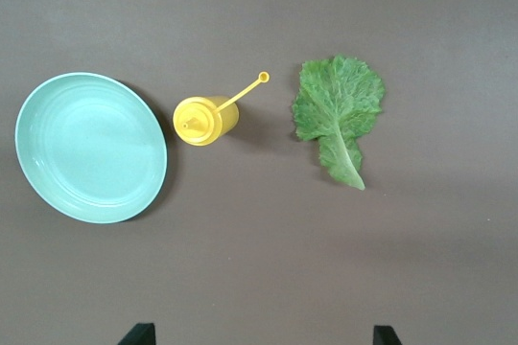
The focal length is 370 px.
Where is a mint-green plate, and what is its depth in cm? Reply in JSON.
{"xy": [90, 148], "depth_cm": 49.8}
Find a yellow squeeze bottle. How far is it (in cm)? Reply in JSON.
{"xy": [204, 119], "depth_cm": 34.7}
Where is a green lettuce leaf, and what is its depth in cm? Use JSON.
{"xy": [338, 111], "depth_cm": 46.9}
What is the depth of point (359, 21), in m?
0.459
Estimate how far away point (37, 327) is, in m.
0.582
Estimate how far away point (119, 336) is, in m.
0.584
